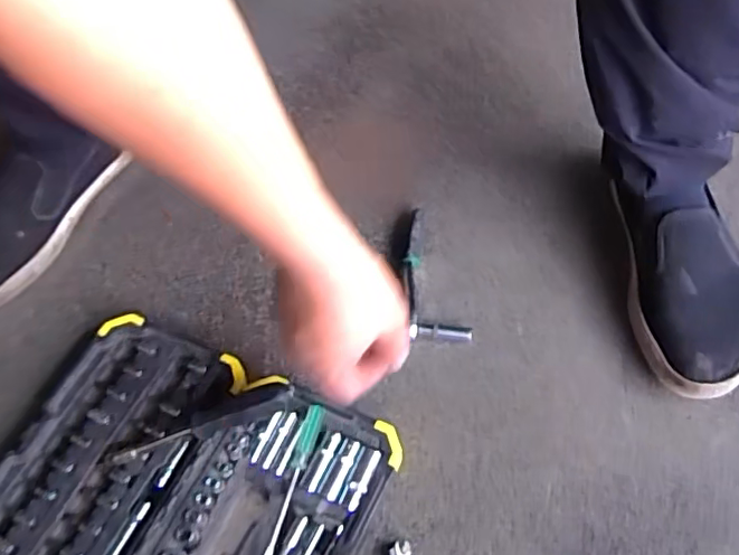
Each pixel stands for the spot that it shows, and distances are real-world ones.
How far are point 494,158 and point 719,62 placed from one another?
311 mm

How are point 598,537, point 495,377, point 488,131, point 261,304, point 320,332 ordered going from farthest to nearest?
point 488,131 > point 261,304 > point 495,377 > point 598,537 > point 320,332

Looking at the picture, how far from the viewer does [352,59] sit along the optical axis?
0.832m

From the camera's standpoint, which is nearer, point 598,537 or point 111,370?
point 598,537

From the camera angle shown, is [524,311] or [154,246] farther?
[154,246]

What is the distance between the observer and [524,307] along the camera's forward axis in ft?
2.042

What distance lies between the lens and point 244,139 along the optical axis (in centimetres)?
34.4

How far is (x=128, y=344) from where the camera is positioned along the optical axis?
2.145 ft

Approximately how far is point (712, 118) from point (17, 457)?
0.654m

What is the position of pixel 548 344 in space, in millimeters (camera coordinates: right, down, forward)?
(174, 65, 599)

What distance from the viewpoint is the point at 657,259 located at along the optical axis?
558 millimetres

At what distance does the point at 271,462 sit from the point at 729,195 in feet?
1.797

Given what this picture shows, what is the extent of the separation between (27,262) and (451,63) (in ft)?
1.723

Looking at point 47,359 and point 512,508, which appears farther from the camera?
point 47,359

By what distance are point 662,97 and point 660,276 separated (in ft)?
0.565

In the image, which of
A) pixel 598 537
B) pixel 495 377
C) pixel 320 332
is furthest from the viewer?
pixel 495 377

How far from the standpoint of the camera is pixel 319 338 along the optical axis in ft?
1.446

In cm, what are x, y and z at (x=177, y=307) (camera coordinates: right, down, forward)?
(-19.0, 3.0, 68.1)

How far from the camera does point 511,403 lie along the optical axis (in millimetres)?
580

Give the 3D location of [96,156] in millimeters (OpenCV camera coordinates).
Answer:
(-275, -125, 705)

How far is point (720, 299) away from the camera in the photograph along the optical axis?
1.751 ft

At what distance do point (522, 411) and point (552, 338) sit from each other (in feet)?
0.257

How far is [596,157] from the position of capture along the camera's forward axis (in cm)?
69.0
